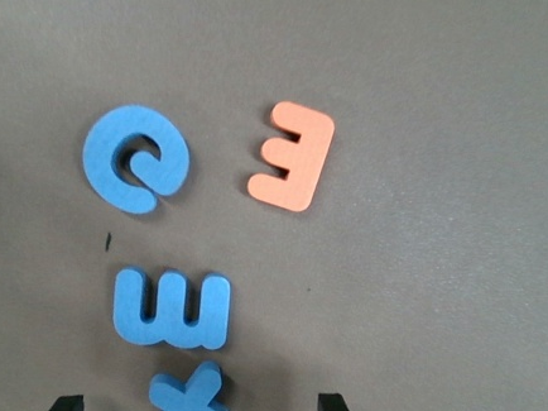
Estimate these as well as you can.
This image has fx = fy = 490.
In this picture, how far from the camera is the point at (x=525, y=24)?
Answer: 0.172 m.
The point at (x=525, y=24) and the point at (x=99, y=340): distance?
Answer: 0.176 m.
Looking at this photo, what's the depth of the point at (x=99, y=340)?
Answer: 0.156 m.
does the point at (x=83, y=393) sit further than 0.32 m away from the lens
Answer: No.
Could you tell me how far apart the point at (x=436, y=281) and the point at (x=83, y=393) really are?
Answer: 0.126 m.
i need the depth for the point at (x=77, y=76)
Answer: 0.153 m.
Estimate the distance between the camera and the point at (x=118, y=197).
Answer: 0.148 m.
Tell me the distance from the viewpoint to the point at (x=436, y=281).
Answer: 0.171 m.
